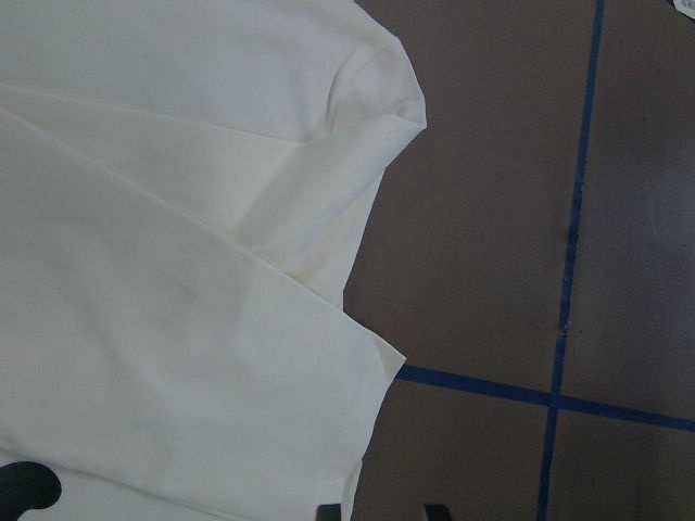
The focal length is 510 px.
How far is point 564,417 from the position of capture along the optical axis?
0.386 meters

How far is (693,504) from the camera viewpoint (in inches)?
18.06

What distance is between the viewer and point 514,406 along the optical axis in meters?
0.363

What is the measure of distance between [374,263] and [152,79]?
16.1cm

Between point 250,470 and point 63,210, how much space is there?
0.528 ft

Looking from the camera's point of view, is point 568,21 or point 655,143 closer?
point 568,21

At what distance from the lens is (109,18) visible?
0.254 metres

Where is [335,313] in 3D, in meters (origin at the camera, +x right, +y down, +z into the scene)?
(-0.008, 0.030, 0.300)

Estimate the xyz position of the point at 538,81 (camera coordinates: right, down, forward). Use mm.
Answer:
(152, -145, 403)

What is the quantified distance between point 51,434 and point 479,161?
30.7cm

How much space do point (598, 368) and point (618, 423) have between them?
52 millimetres

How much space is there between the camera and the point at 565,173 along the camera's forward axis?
1.343 feet

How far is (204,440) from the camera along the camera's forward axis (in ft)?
0.846

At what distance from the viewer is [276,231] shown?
0.287 metres

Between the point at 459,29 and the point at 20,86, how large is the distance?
11.15 inches

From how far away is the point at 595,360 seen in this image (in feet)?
1.338

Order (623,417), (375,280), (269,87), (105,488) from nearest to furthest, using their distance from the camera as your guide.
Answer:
(105,488)
(269,87)
(375,280)
(623,417)

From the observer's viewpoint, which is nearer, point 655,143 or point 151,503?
point 151,503

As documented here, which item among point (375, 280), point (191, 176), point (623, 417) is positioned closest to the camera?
point (191, 176)

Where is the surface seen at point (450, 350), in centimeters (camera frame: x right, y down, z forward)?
(6.8, 5.8, 33.9)

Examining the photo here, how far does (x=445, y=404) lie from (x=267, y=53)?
246 mm

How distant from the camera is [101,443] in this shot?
233mm
